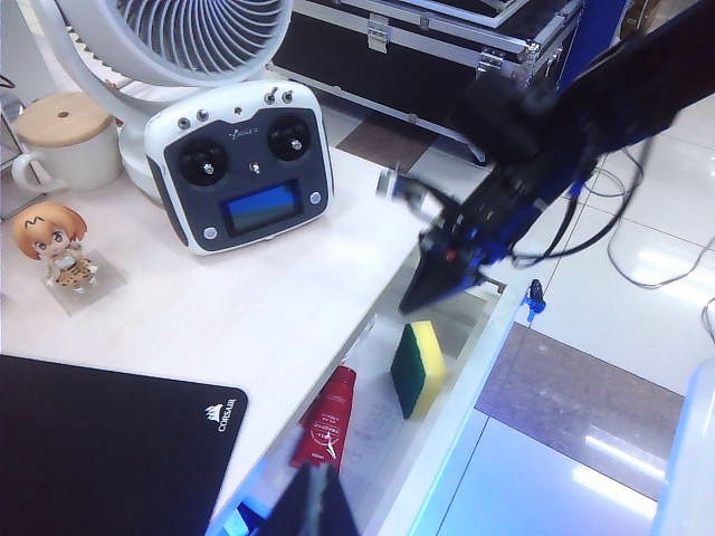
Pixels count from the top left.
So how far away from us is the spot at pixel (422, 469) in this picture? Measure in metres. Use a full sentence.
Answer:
The depth at the spot at pixel (422, 469) is 0.435 meters.
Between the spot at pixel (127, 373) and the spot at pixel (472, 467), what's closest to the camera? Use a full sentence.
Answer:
The spot at pixel (127, 373) and the spot at pixel (472, 467) differ in depth, and the closer of them is the spot at pixel (127, 373).
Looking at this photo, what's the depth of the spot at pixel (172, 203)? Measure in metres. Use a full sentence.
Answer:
The photo places the spot at pixel (172, 203) at a depth of 0.489 meters.
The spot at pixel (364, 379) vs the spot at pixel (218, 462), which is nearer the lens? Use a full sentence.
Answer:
From the camera's viewpoint, the closer of the spot at pixel (364, 379) and the spot at pixel (218, 462) is the spot at pixel (218, 462).
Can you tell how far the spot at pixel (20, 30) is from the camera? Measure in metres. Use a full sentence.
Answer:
The depth of the spot at pixel (20, 30) is 0.675 meters.
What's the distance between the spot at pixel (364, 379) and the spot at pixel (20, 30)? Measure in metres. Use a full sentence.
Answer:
Measured in 3D, the distance from the spot at pixel (364, 379) to the spot at pixel (20, 30) is 0.650 meters.
